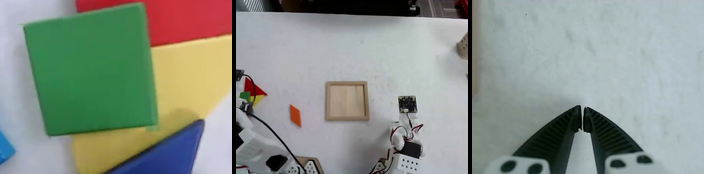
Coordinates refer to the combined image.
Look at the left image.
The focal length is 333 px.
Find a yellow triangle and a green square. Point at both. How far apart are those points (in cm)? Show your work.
Yellow triangle: pixel (199, 77), depth ~ 10.2 cm
Green square: pixel (91, 69), depth ~ 9.4 cm
Difference across the image ~ 3.2 cm
Depth difference = 10.2 - 9.4 = 0.8 cm
Total distance = sqrt(difference across the image**2 + depth difference**2) = sqrt(3.2**2 + 0.8**2) = 3.3 cm
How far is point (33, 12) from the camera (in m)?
0.111
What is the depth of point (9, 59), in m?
0.117
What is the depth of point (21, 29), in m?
0.113
